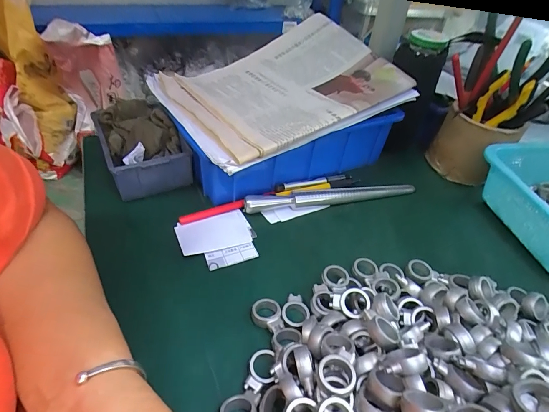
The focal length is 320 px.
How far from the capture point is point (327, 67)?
1.488 feet

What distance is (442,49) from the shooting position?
425 millimetres

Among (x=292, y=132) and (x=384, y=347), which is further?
(x=292, y=132)

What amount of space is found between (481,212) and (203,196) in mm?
380

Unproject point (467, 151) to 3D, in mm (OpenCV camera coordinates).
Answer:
(270, -77, 455)

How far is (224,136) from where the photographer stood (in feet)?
1.117

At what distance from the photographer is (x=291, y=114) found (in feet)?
1.205

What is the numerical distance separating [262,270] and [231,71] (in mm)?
300

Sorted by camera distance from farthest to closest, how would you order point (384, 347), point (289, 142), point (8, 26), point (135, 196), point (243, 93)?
1. point (8, 26)
2. point (243, 93)
3. point (135, 196)
4. point (289, 142)
5. point (384, 347)

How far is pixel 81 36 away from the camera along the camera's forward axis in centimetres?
152.7

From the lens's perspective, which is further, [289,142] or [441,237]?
[441,237]

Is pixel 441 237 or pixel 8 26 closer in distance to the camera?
pixel 441 237

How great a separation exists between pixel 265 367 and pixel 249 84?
0.362 meters

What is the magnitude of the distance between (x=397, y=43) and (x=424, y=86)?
2.77 inches

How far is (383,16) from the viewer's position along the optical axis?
1.381 feet

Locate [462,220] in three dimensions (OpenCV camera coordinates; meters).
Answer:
(0.258, 0.020, 0.446)

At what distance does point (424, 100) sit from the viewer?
0.473 metres

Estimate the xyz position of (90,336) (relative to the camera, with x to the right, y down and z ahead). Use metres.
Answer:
(-0.109, 0.077, 0.187)

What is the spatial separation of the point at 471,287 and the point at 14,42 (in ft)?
5.873

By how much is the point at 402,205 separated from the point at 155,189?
32.9 cm

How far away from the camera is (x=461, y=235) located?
1.397ft

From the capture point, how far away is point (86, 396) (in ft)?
0.524

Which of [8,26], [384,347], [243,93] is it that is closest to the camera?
[384,347]
